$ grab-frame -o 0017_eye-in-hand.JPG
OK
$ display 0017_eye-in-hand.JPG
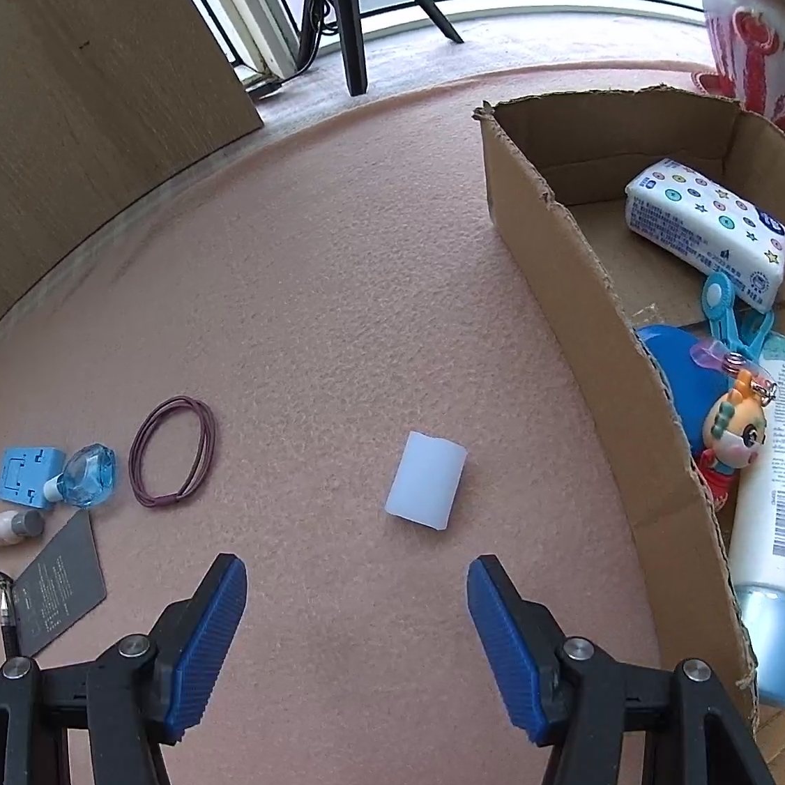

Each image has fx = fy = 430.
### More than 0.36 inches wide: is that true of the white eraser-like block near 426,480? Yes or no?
Yes.

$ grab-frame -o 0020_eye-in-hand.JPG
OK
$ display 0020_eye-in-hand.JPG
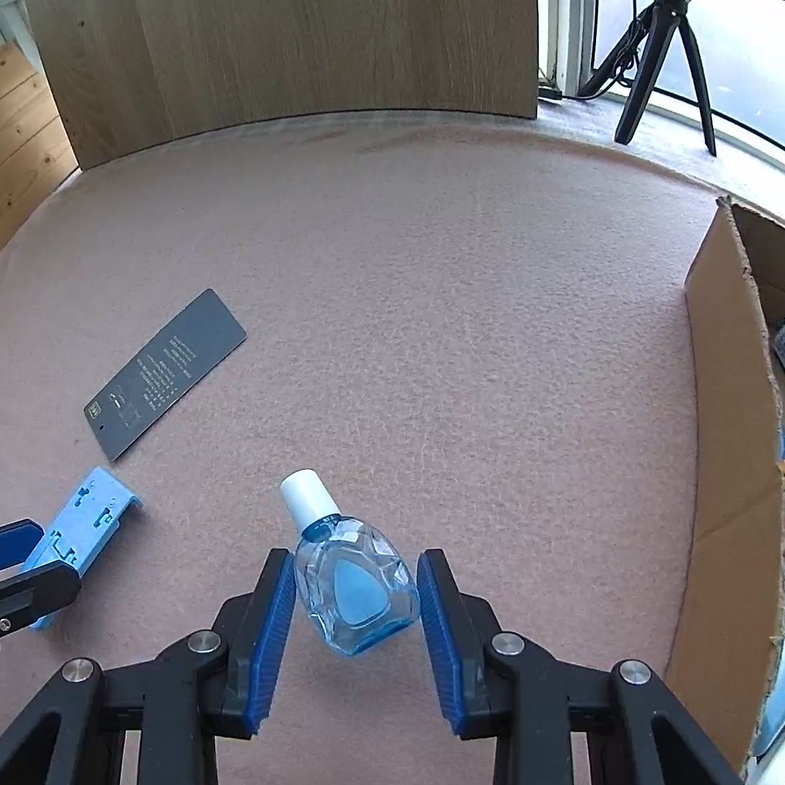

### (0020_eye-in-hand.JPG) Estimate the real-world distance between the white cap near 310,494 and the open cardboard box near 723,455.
It comes to 6 inches.

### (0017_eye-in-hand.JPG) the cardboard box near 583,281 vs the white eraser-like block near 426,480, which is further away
The white eraser-like block sits farther back.

